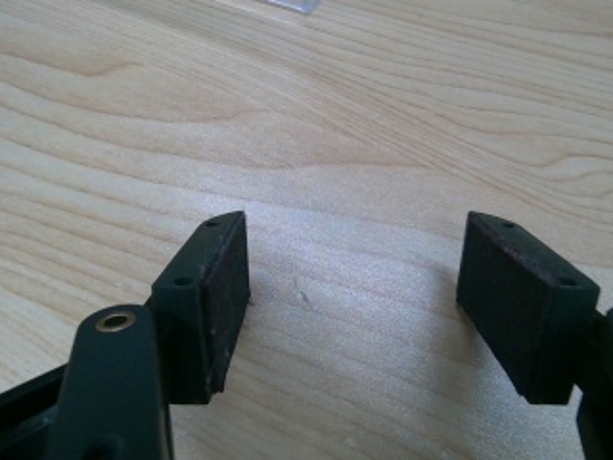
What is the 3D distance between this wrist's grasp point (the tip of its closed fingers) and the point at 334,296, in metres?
0.015

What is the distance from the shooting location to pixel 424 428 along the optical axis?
90mm

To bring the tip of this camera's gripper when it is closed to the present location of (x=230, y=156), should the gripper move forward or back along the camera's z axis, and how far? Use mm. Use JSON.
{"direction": "forward", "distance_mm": 19}

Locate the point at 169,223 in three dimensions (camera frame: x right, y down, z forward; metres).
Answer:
(-0.038, -0.002, 0.117)

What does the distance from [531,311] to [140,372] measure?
0.060 metres

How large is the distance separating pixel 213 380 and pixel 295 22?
14.0 cm

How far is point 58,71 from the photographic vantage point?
0.149 m

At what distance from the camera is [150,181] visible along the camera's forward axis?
125mm

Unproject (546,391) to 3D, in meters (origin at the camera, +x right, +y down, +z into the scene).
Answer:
(0.041, 0.027, 0.068)

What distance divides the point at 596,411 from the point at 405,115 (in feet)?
0.327

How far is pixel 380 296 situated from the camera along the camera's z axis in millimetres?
106

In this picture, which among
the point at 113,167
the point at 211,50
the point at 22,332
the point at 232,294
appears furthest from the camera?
the point at 211,50

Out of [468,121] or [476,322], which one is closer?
[476,322]

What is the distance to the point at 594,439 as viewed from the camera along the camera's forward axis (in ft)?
0.200

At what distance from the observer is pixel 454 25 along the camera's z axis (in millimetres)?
158

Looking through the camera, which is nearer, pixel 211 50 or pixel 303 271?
pixel 303 271

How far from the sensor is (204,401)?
0.068 meters

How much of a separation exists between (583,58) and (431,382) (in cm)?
13.4

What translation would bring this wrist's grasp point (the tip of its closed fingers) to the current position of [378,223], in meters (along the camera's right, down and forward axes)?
(0.008, -0.005, 0.006)

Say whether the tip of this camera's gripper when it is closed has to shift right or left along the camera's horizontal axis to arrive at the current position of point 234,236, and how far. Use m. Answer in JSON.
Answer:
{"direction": "left", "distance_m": 0.026}

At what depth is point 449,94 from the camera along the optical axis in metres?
0.140

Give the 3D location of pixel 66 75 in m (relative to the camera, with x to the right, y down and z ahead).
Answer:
(-0.085, -0.055, 0.148)

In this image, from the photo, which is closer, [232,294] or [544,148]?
[232,294]

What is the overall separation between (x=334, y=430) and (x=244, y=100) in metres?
0.105

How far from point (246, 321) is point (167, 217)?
39 mm

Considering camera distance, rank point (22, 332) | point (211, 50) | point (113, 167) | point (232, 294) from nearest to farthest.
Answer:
point (232, 294) → point (22, 332) → point (113, 167) → point (211, 50)

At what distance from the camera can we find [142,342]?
0.058 metres
